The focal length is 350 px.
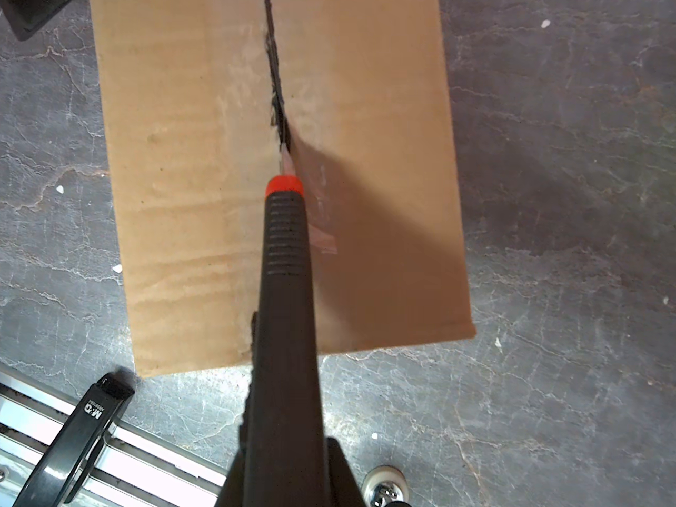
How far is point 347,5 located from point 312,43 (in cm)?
1.8

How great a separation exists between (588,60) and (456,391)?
0.275 meters

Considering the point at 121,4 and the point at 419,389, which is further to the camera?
the point at 419,389

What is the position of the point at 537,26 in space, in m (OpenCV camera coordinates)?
(0.157, -0.173, 0.321)

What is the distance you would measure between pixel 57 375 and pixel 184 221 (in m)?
0.255

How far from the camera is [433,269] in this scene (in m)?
0.136

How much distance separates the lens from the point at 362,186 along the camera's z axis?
0.133 m

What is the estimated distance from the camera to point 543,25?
0.321 metres

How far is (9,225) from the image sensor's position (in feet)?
0.860

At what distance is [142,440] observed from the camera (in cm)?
27.9

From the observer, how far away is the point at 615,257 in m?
0.331

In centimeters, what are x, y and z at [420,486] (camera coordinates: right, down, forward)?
(6.6, 18.4, 31.1)

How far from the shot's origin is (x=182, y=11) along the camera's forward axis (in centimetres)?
12.7

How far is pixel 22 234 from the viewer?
0.264m

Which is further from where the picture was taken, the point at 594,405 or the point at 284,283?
the point at 594,405

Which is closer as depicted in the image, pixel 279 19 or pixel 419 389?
pixel 279 19

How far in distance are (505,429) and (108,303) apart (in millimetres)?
347

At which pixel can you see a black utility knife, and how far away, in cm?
[285, 281], 8.2 cm
